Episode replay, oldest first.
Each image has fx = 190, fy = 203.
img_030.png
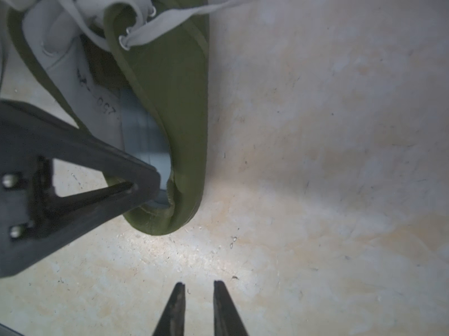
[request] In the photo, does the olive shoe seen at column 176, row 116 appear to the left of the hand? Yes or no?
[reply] Yes
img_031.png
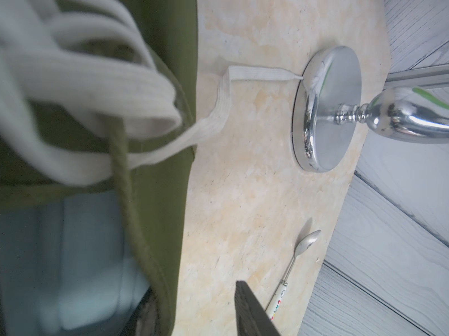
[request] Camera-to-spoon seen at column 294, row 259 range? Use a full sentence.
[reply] The spoon seen at column 294, row 259 sits about 12.4 in away.
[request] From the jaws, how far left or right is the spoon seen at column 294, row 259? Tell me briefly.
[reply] Should be 6.1 in right.
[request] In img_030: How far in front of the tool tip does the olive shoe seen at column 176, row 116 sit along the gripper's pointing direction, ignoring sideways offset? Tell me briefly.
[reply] 3.2 in along the approach axis.
